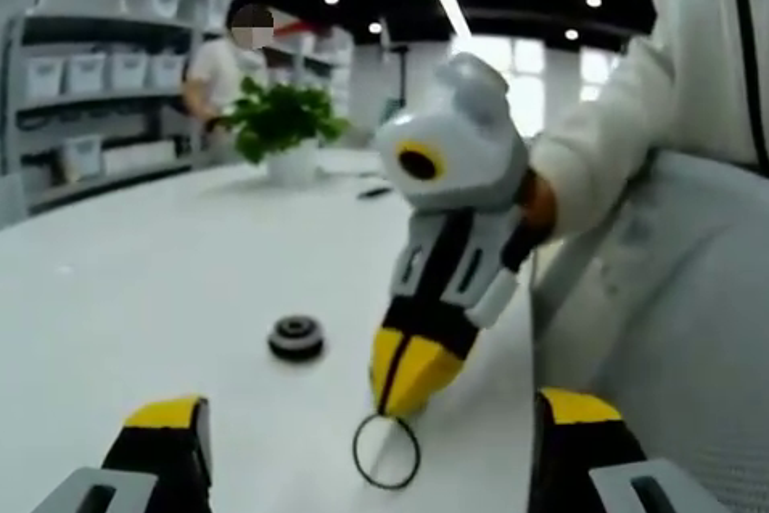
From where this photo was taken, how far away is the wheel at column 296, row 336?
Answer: Roughly 24.5 centimeters
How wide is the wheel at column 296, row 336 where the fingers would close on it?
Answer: Roughly 4.3 centimeters
